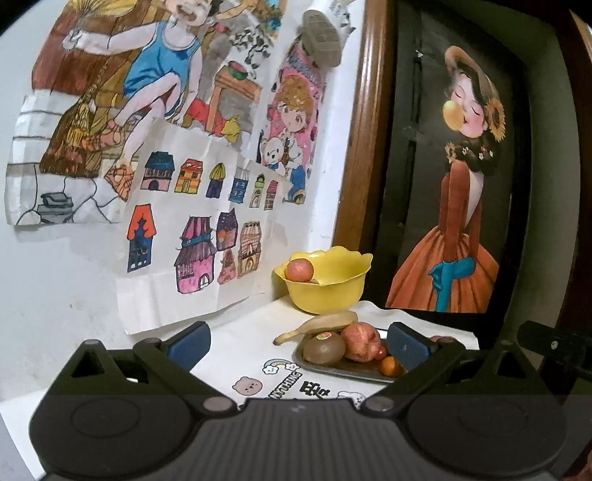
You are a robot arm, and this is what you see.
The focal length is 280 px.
please estimate depth for pixel (181, 78)
(in centimetres) Digits only. Answer: 28.9
For this image, determine the depth of pixel (389, 39). (in centimetres) Digits only. Answer: 82.6
What distance is pixel (208, 182) from the camera at in centimetres? Digits only. Answer: 37.7
Find the distance between pixel (499, 196) and pixel (181, 78). (in centimetres) Digits only. Answer: 130.5
Does pixel (499, 196) or pixel (349, 27) sit farther from the camera? Answer: pixel (499, 196)
